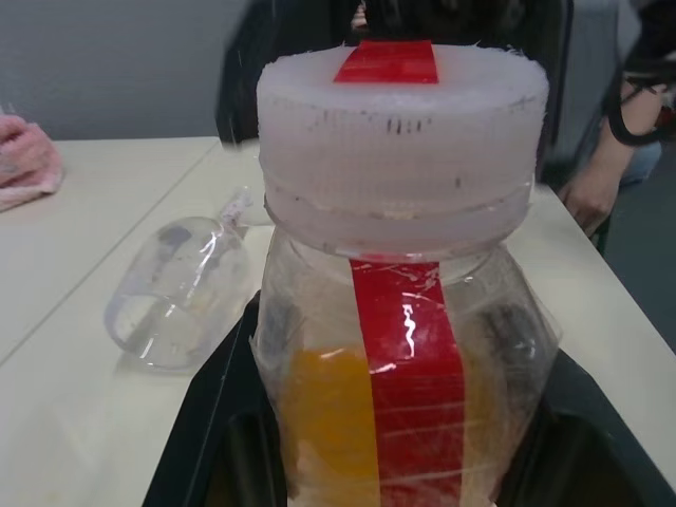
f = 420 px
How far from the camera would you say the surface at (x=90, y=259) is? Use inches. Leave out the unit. 14
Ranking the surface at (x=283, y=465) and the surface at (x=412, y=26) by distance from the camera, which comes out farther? surface at (x=412, y=26)
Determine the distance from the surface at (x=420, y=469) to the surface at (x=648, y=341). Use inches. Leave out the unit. 10
